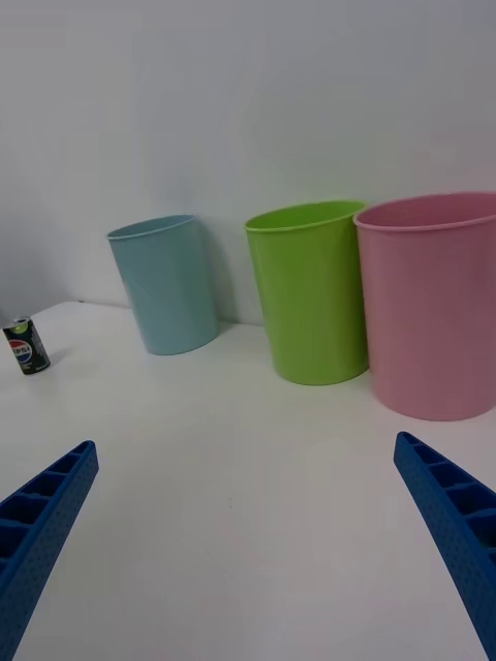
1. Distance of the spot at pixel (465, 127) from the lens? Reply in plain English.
41.7 cm or so.
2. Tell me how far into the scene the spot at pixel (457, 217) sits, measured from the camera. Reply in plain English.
43.6 cm from the camera.
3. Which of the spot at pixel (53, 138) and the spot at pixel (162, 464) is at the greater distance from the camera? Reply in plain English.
The spot at pixel (53, 138) is deeper.
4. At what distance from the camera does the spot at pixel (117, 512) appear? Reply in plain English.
That's 42.4 cm.
